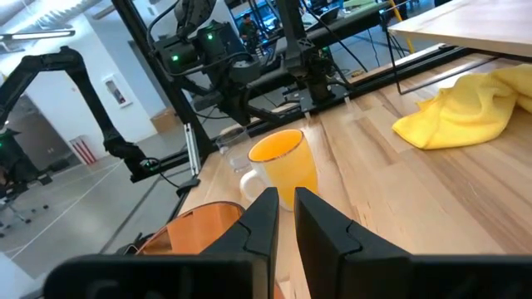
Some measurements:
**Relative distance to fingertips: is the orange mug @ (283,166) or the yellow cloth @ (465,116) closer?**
The orange mug.

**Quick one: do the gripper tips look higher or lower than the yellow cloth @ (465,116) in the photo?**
Lower.

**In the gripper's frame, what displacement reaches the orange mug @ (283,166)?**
Right by 1.4 cm, down by 8.9 cm and forward by 23.1 cm.

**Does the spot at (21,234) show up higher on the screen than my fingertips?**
No.

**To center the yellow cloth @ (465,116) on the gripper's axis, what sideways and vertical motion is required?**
Right by 28.9 cm and down by 3.7 cm.

